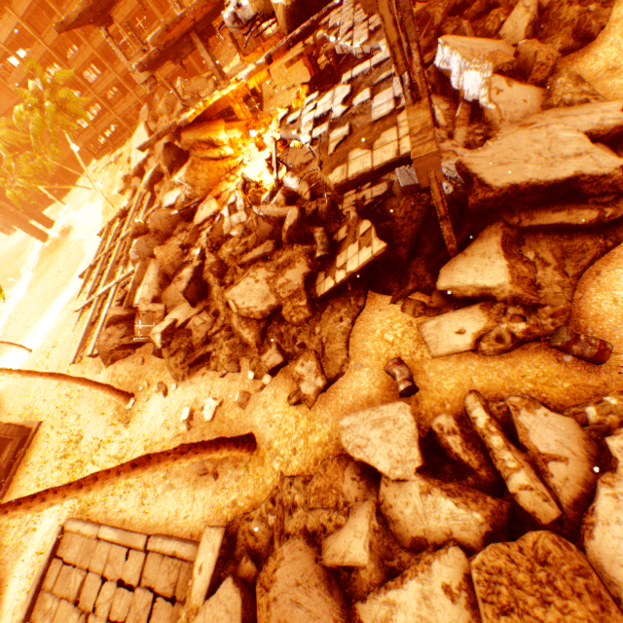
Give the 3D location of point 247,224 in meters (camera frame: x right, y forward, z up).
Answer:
(-2.47, 12.06, 3.37)

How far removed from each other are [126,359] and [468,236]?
15980mm

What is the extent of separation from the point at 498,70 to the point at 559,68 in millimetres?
1798

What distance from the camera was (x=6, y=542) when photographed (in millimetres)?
13883

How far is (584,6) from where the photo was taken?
1062 cm

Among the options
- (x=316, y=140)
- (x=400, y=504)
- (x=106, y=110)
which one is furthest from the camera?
(x=106, y=110)

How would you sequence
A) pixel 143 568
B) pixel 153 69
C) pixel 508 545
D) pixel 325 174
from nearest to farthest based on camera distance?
pixel 508 545 → pixel 325 174 → pixel 143 568 → pixel 153 69

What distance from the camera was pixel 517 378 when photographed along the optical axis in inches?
273

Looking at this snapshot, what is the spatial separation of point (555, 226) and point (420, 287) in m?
3.39

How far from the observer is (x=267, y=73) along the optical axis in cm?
1778

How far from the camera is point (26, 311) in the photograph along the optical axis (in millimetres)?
40688

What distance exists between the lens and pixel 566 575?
395 cm

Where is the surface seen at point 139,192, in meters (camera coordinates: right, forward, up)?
(-16.06, 29.11, 11.14)

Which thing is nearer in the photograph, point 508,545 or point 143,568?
point 508,545

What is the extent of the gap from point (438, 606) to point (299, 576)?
2.37 metres

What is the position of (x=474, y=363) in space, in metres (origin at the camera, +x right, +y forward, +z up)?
(3.85, 7.36, -1.23)

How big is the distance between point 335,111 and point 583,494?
32.1 ft

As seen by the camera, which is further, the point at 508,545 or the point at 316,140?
the point at 316,140

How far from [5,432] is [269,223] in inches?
722

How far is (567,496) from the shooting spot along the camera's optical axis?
5133mm

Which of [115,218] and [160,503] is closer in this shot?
[160,503]

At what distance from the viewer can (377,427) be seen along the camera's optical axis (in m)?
7.00

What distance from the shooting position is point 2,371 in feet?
38.7
